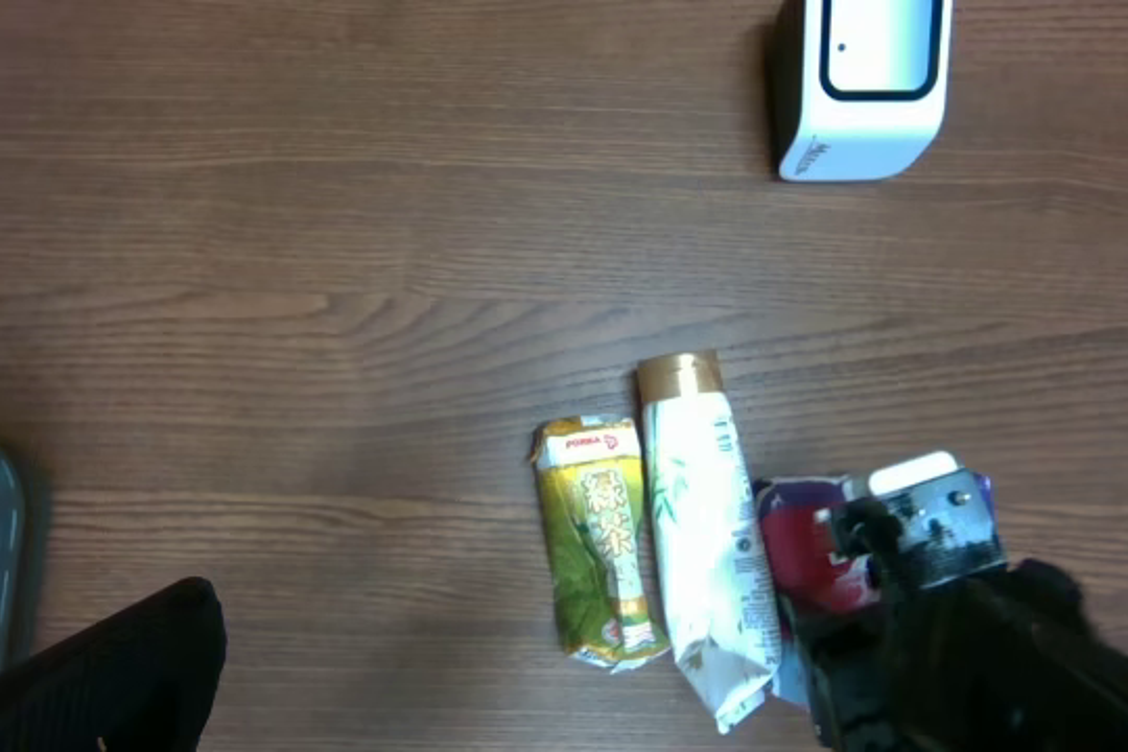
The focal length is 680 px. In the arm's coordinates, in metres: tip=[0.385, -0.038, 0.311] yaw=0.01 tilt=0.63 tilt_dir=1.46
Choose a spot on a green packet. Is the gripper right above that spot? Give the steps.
Green packet: at (590, 456)
Going straight down, the gripper lands at: (516, 523)
Error right in the picture ≈ 0.038 m
Error up in the picture ≈ 0.039 m
Picture right, in the arm's axes = (cos(yaw), sin(yaw)) = (cos(0.01), sin(0.01)) = (1.000, 0.010)
Picture up, in the arm's axes = (-sin(yaw), cos(yaw)) = (-0.010, 1.000)
Move = error right × picture right + error up × picture up = 0.038 × (1.000, 0.010) + 0.039 × (-0.010, 1.000) = (0.038, 0.039) m
Target = tip + move = (0.385, -0.038) + (0.038, 0.039) = (0.423, 0.001) m
Length of the move = √(0.038² + 0.039²) = 0.054 m
Lined up (within 0.02 m)? 0.054 ≥ 0.02, so no
